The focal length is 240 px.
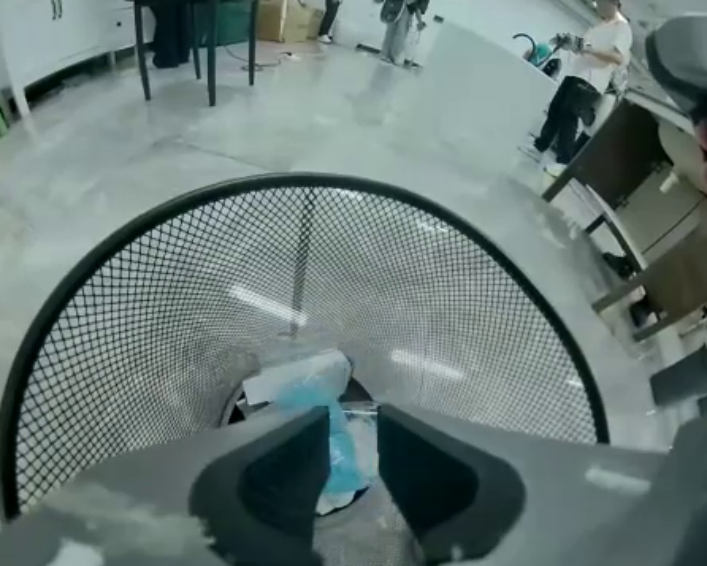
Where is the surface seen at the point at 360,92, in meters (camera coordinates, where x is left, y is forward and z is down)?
(-0.040, 1.155, -1.077)

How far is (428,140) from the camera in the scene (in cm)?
96.5

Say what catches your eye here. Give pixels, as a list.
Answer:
- trash [311,389]

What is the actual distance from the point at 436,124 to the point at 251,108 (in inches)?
39.30

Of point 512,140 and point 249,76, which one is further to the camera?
point 512,140

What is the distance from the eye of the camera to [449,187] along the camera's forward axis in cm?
73.3

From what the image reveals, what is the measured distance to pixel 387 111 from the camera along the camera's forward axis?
3.446 ft

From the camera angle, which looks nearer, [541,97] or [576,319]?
[576,319]

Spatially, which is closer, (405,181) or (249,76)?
(405,181)

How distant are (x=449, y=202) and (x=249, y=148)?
0.58m

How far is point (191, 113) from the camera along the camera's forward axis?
61.0cm

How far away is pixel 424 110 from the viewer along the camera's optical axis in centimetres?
125.1

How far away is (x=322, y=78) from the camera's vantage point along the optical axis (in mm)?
1175

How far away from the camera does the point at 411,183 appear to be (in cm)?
67.0

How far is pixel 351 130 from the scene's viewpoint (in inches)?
30.63

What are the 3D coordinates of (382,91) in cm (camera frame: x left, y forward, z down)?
(-19.2, 133.5, -126.3)

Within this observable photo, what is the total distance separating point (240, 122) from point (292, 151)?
235mm

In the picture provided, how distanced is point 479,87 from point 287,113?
1109 mm
